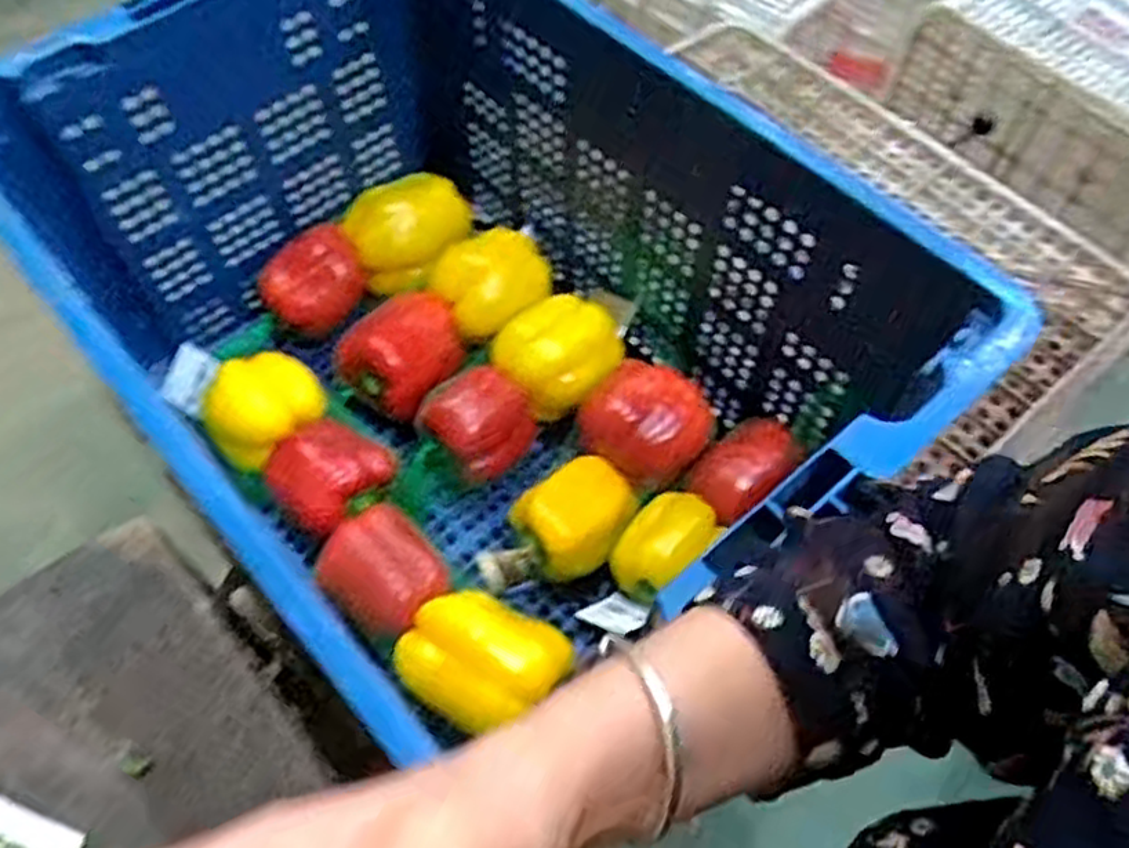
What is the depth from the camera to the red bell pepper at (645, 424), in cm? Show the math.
Opposite edges: (596, 386), (697, 457)
Physical size across the line of sight ≈ 10.0 cm
Size in pixels = √((697 − 596)² + (457 − 386)²) = 123 px
Focal length ≈ 890 px
Depth = focal length × physical size ÷ size in pixels = 890 × 10.0 ÷ 123 = 72.4 cm
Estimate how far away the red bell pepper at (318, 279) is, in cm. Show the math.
Opposite edges: (270, 311), (355, 248)
Physical size across the line of sight ≈ 9.5 cm
Size in pixels = √((355 − 270)² + (311 − 248)²) = 106 px
Depth = focal length × physical size ÷ size in pixels = 890 × 9.5 ÷ 106 = 79.8 cm
